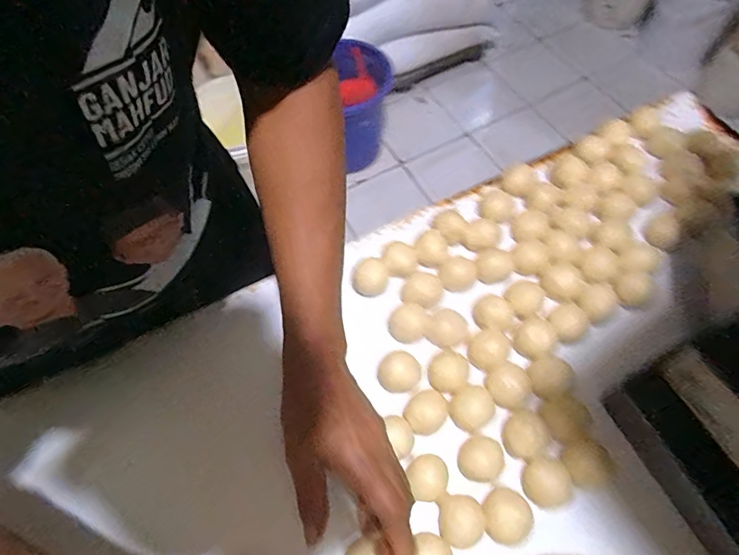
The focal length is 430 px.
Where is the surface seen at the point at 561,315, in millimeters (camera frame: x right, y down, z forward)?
(214, 42, 485)

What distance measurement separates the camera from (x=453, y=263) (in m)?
0.52

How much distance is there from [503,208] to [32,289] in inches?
19.27

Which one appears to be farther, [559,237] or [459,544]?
[559,237]

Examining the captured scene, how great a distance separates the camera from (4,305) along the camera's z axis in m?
0.27

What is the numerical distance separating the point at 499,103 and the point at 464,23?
340 mm

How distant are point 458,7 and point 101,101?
1808 mm

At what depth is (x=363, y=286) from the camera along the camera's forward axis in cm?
52.2

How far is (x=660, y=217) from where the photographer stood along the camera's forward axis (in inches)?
21.35

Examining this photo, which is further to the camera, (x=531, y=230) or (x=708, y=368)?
(x=531, y=230)

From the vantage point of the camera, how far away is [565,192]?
1.872ft

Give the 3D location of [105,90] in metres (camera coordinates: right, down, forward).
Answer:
(-0.131, -0.092, 0.215)

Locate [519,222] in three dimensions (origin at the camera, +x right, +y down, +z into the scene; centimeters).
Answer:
(18.8, -6.9, 54.5)

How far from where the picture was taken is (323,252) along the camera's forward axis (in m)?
0.36

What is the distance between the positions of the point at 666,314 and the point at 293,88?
44.7 centimetres

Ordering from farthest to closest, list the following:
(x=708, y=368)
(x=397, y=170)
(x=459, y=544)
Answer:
(x=397, y=170) > (x=459, y=544) > (x=708, y=368)

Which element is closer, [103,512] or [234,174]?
[103,512]

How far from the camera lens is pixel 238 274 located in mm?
531

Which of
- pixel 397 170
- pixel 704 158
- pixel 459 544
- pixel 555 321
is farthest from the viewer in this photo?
pixel 397 170

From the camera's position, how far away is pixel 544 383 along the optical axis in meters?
0.46

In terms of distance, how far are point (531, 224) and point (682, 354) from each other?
25.1 cm

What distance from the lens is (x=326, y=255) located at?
357mm

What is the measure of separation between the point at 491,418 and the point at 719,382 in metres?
0.20
